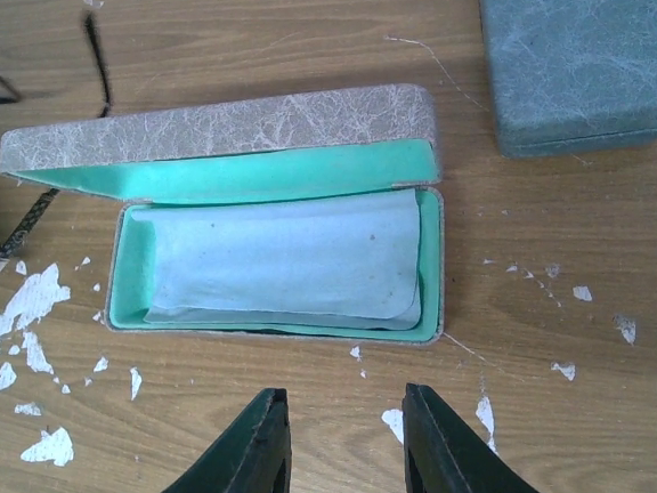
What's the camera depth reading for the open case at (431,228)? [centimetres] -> 18.8 cm
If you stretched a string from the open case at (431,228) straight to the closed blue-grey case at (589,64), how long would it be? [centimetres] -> 8.3 cm
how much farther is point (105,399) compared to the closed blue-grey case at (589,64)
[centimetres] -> 7.1 cm
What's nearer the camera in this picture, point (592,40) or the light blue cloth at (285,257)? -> point (592,40)
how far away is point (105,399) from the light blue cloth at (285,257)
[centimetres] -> 12.1 cm
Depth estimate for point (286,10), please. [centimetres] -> 24.9 cm
